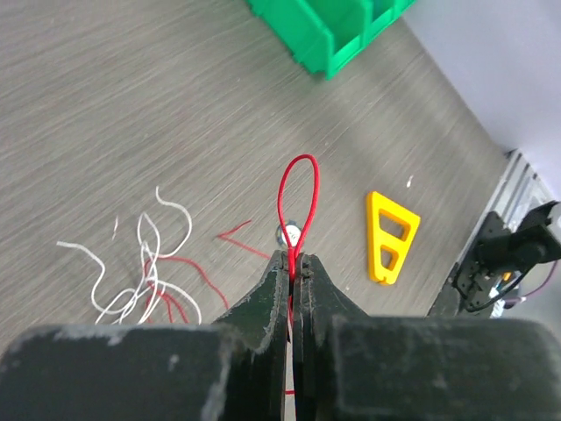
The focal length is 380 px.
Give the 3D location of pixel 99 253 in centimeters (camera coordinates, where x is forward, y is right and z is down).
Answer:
(38.8, -18.0, 4.3)

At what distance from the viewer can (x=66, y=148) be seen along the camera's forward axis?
15.81 inches

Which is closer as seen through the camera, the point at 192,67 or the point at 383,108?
the point at 192,67

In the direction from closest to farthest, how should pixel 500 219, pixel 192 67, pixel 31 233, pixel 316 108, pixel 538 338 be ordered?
1. pixel 538 338
2. pixel 31 233
3. pixel 192 67
4. pixel 316 108
5. pixel 500 219

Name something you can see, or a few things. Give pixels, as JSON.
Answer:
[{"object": "red cable", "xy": [299, 189]}]

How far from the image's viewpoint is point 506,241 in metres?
0.592

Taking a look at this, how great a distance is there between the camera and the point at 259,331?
7.3 cm

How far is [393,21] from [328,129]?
278 mm

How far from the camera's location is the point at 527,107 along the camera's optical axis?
742 millimetres

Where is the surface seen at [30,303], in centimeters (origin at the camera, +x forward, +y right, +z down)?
(35.2, -22.4, 8.4)

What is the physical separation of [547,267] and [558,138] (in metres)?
0.266

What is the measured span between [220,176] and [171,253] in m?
0.112

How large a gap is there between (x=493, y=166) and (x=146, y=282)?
69.1 cm

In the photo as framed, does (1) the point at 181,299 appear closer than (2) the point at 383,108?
Yes

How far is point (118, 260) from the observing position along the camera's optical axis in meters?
0.394

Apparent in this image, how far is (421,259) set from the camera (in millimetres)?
584

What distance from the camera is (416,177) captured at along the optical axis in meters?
0.633

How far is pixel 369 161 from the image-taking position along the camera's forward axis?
591mm
